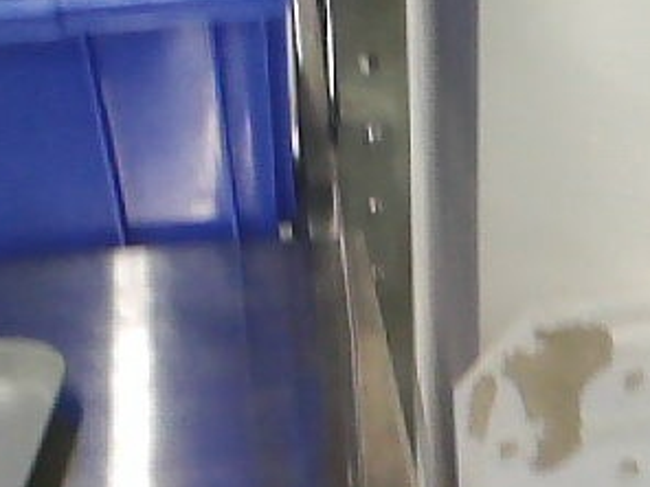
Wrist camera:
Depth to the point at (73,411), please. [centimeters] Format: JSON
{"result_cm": 43.7}

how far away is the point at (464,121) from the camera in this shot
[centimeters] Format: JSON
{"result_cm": 77.6}

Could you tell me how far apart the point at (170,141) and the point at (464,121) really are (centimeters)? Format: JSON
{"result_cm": 26.7}

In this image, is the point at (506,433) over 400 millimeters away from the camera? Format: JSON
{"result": true}

